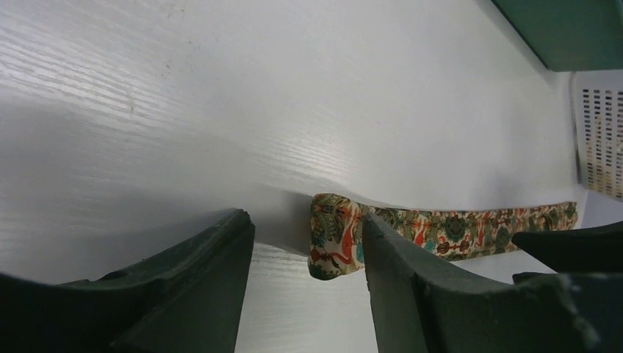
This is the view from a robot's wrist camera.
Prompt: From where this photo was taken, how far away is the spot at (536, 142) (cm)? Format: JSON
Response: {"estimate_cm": 41.9}

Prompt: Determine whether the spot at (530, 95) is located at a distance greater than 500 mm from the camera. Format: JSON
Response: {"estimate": false}

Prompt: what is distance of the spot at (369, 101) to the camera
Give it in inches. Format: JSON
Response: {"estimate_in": 7.8}

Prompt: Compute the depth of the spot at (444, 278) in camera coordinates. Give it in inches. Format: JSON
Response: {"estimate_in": 2.9}

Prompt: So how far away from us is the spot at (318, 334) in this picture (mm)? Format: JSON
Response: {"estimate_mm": 196}

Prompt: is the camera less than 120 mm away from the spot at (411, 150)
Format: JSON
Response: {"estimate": false}

